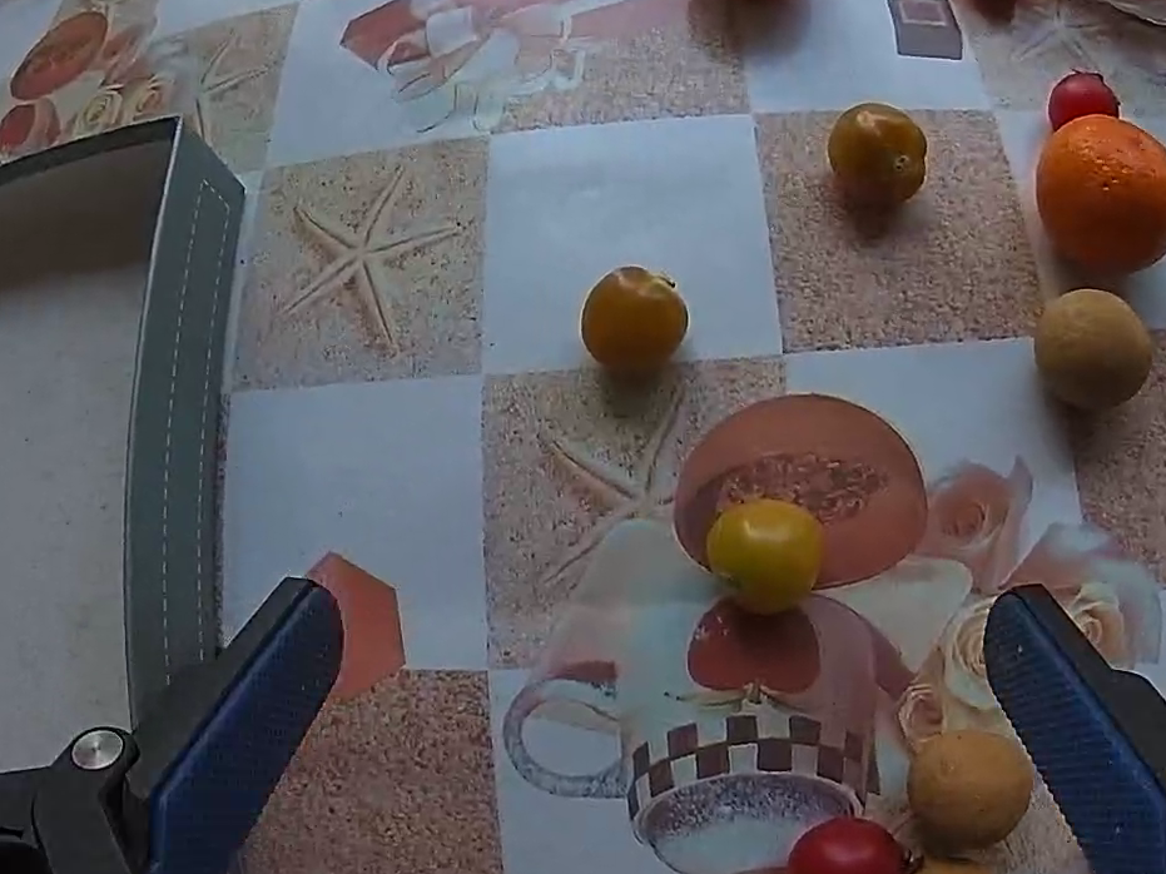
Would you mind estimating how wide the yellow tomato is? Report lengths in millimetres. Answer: 22
